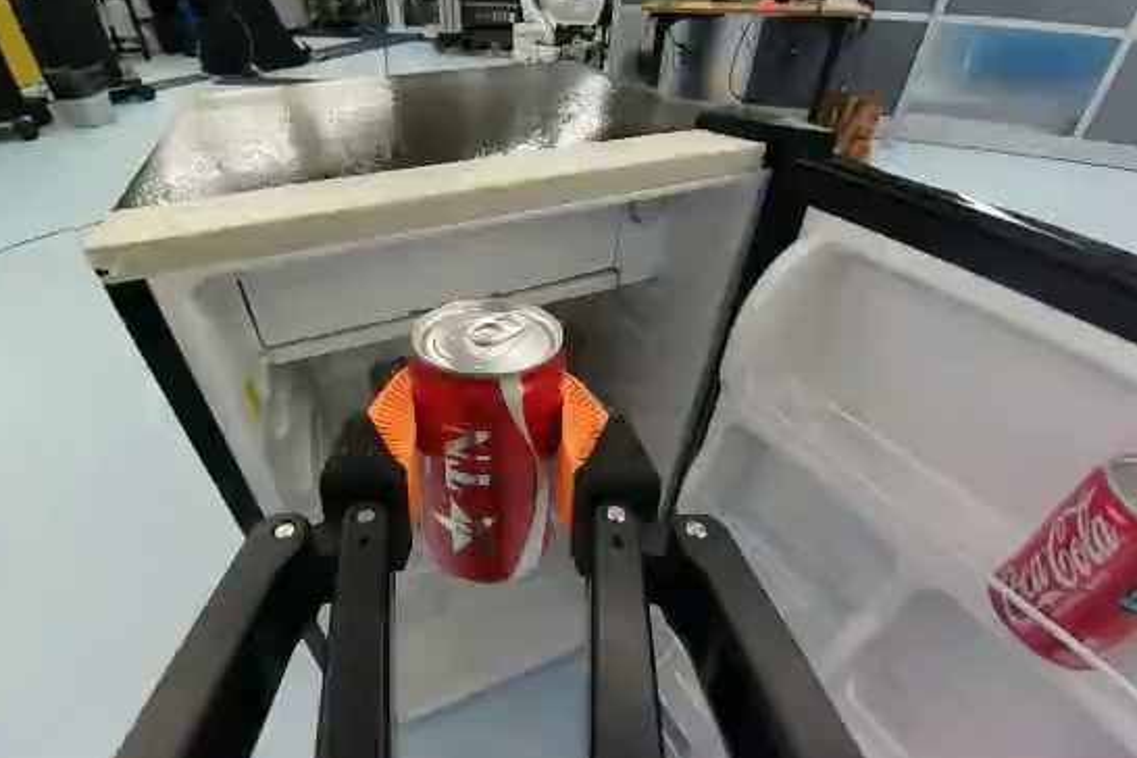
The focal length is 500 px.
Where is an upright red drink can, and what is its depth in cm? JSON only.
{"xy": [486, 465], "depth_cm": 16.9}
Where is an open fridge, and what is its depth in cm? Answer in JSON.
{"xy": [436, 217], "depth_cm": 30.5}
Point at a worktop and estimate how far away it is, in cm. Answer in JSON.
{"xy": [725, 9], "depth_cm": 248.1}
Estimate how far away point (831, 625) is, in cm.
37.6
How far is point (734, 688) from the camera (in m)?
0.097
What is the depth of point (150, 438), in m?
1.124
